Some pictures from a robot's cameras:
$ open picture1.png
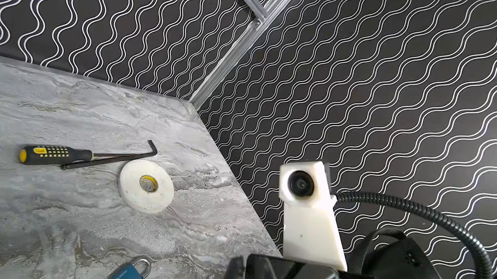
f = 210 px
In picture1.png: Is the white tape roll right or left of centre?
Left.

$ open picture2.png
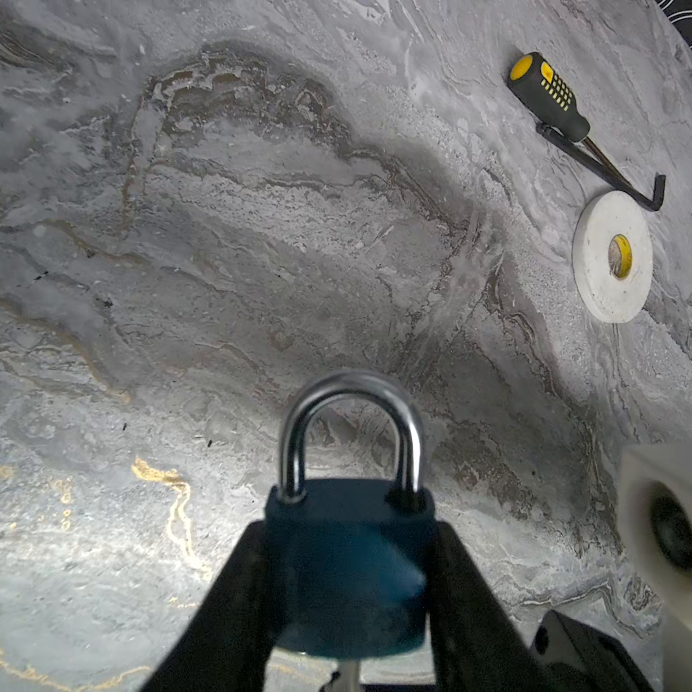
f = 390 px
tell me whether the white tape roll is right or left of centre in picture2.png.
Right.

